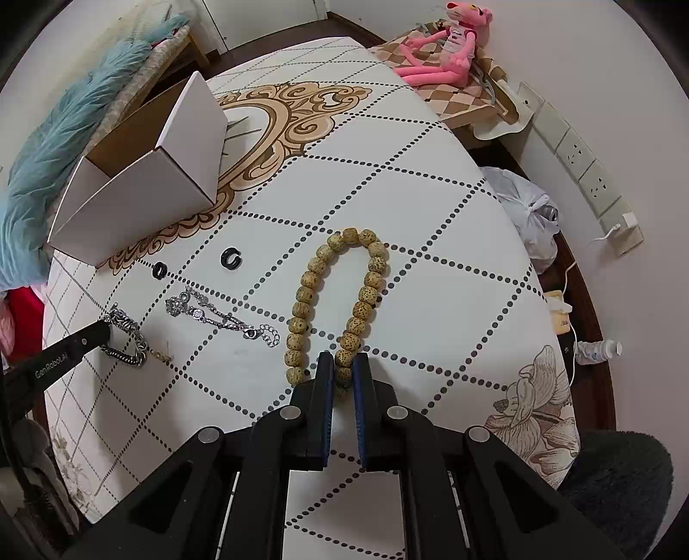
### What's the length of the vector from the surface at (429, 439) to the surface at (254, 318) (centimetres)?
11.4 centimetres.

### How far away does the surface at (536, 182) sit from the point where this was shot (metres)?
0.502 metres.

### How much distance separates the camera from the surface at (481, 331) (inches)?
4.9 inches.

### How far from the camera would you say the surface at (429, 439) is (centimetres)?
6.1 centimetres.

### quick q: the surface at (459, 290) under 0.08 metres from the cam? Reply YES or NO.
NO.

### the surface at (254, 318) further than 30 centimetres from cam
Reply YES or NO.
NO.

